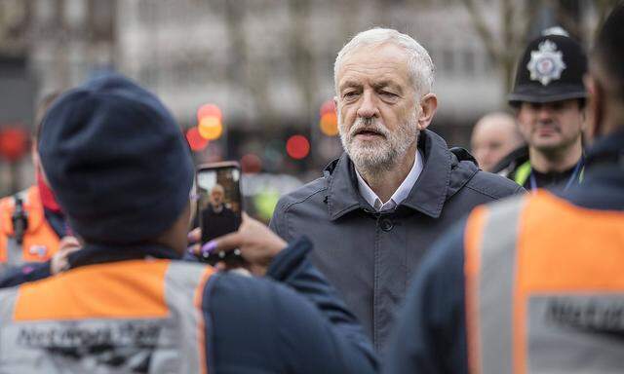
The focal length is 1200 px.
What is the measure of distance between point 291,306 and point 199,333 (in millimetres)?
224

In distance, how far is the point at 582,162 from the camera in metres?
6.12

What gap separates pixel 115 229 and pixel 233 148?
61.1 m

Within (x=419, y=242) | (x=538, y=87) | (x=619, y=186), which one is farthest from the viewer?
(x=538, y=87)

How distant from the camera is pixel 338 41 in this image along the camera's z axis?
161ft

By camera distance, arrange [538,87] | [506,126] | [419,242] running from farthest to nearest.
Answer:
1. [506,126]
2. [538,87]
3. [419,242]

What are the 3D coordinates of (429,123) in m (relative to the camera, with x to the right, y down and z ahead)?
(0.51, -0.28, 5.27)

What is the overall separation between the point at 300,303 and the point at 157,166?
1.55 feet

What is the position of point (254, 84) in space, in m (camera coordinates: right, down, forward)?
(-2.23, -4.02, 46.91)

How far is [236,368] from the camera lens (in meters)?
2.74

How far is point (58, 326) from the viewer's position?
9.12ft

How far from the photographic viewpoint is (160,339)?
2723 mm

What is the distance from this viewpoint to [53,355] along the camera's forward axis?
9.04ft

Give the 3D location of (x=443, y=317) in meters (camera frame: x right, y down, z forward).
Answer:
(0.27, 0.27, 2.45)

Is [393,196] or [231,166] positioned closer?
[231,166]

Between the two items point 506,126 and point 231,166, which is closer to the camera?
point 231,166

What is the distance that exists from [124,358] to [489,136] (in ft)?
21.7

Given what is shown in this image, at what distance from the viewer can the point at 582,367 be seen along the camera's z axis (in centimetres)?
229

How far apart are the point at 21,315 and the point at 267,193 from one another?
1766 cm

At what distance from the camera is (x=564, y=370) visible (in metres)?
2.30

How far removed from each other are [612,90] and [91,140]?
1.19m

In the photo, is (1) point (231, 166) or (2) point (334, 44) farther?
(2) point (334, 44)

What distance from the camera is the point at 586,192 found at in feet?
7.87
